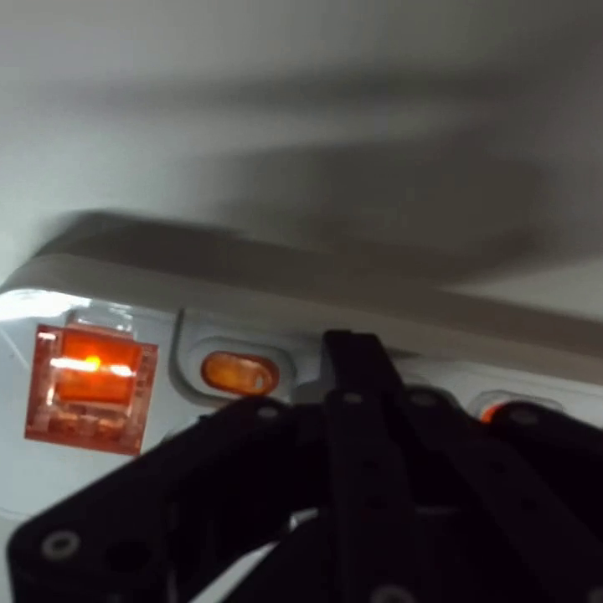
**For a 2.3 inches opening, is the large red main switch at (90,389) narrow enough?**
Yes.

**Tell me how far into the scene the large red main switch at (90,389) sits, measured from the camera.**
6.8 inches.

